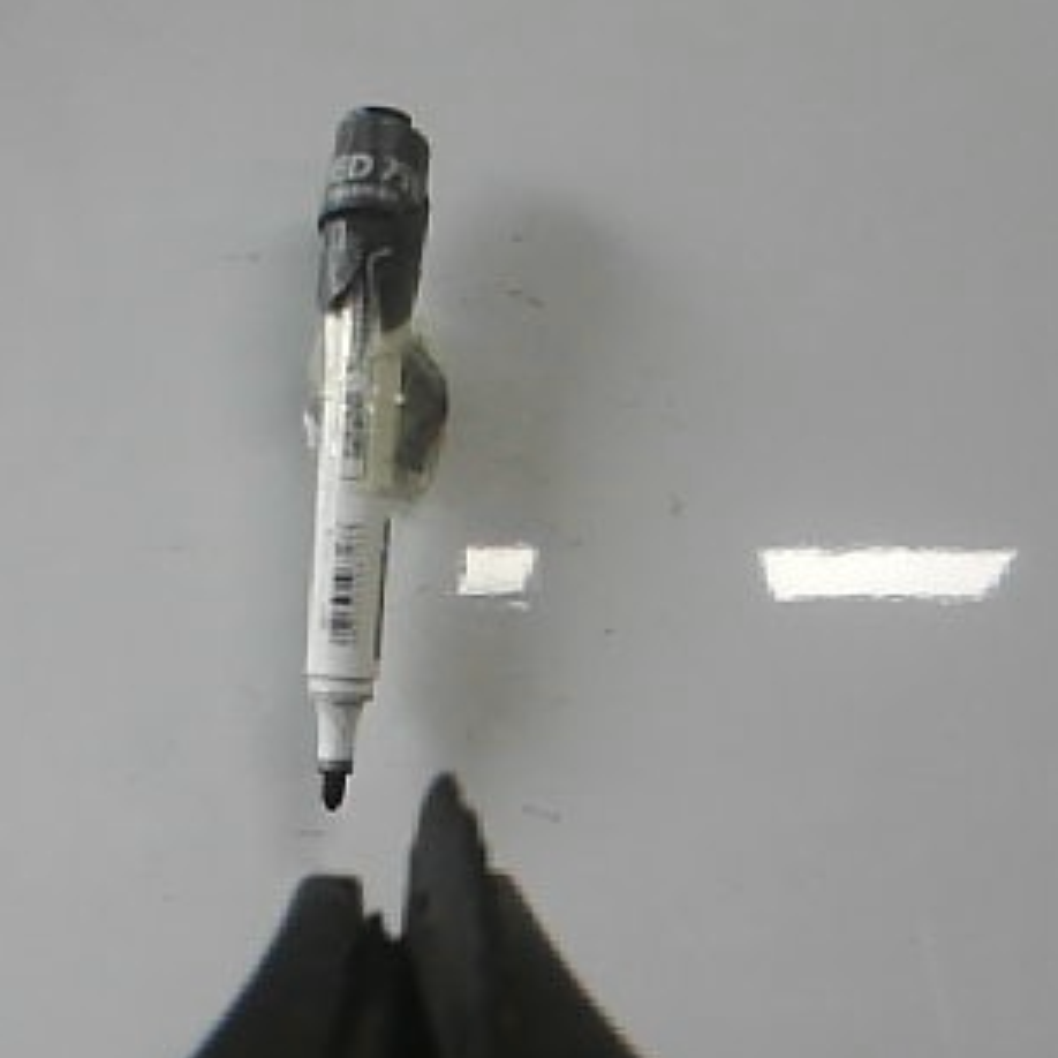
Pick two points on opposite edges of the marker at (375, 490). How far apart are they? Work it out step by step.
Physical size ≈ 11.4 cm
Opposite edges: (370, 697), (387, 110)
Size in pixels = √((387 - 370)² + (697 - 110)²) = 587 px
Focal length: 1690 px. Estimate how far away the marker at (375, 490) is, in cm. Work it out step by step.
Distance from the camera = focal length × physical size / size in pixels = 1690 × 11.4 / 587 = 32.8 cm
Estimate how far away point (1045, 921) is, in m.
0.35
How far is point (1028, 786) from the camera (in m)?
0.35
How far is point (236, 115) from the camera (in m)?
0.36
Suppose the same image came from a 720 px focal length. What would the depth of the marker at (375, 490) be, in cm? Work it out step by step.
Distance from the camera = focal length × physical size / size in pixels = 720 × 11.4 / 587 = 14.0 cm
